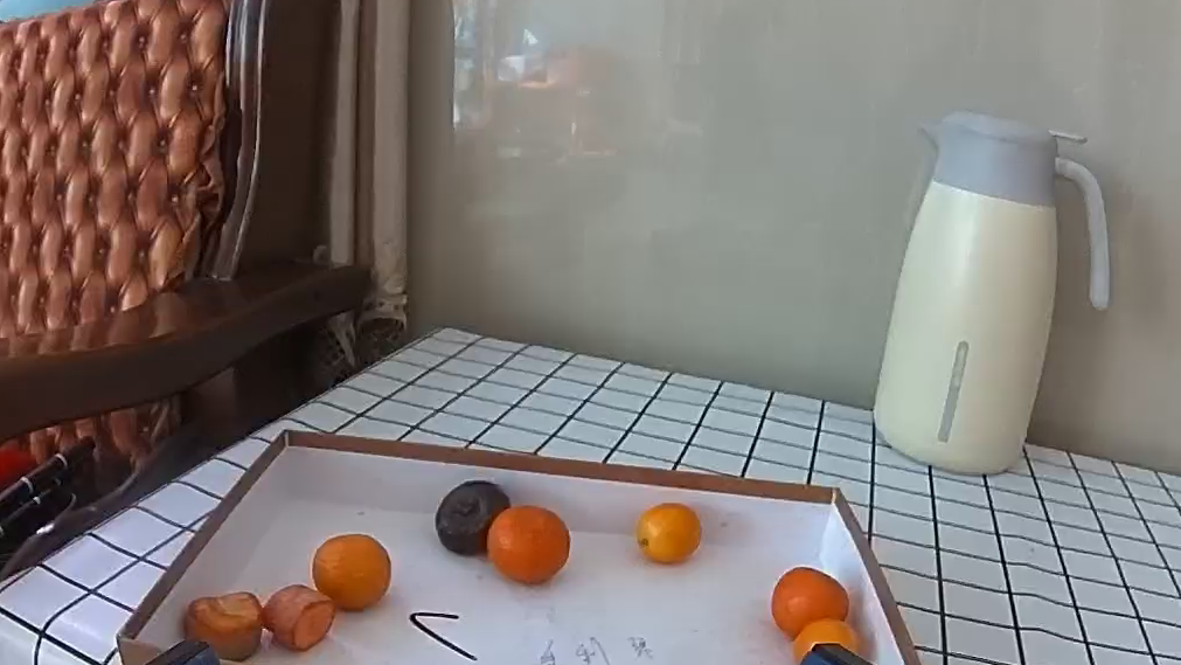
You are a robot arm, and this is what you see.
With y measured upward from the image's bottom edge, is the y of the dark wrinkled fruit @ (x=470, y=510) greater than the y of the cream thermos jug?
No.
On a slide of this picture viewed from its reverse side, which way from the cream thermos jug is the dark wrinkled fruit @ (x=470, y=510), left or right?
Right.
For an arm entering from the right edge of the camera's view, which of the small orange fruit @ (x=528, y=541) or the cream thermos jug is first in line?
The cream thermos jug.
